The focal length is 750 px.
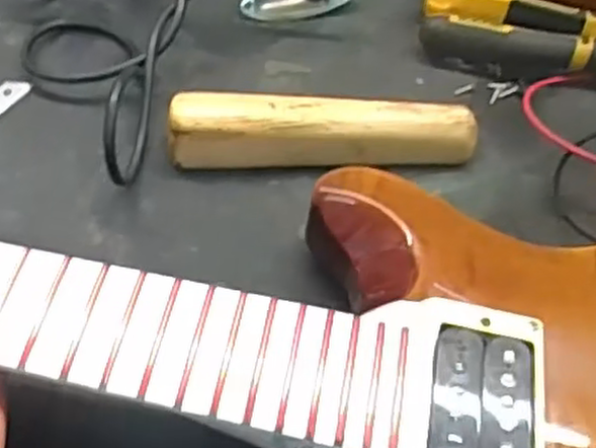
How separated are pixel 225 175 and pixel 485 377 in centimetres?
19.7

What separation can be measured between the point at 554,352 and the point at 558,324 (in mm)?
16

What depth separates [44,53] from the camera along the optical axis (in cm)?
46.7

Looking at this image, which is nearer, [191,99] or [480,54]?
[191,99]

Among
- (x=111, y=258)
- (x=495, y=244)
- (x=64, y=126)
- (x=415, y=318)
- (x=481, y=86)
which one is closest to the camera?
(x=415, y=318)

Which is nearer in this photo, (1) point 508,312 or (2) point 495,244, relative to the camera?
(1) point 508,312

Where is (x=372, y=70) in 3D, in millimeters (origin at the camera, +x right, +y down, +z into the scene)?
(46, -96, 486)

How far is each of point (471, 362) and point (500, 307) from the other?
3.6cm

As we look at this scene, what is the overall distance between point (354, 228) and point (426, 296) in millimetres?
50

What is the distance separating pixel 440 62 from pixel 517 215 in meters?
0.121

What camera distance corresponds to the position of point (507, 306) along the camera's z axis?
0.322m

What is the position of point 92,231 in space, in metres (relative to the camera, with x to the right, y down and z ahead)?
(-0.111, 0.004, 0.392)

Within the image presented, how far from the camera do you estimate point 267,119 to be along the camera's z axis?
0.409 metres

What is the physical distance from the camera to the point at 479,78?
0.485 m

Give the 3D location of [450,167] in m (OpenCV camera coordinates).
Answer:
(0.086, -0.031, 0.443)

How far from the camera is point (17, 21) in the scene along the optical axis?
1.620 feet

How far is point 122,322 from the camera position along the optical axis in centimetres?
37.4

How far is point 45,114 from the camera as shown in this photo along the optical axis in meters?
0.444

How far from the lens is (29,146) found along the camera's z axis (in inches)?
16.90

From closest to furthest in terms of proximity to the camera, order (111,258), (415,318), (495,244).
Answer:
1. (415,318)
2. (495,244)
3. (111,258)

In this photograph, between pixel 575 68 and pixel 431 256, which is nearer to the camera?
pixel 431 256

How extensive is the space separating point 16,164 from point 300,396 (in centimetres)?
21.5

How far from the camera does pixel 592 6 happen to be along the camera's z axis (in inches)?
19.79
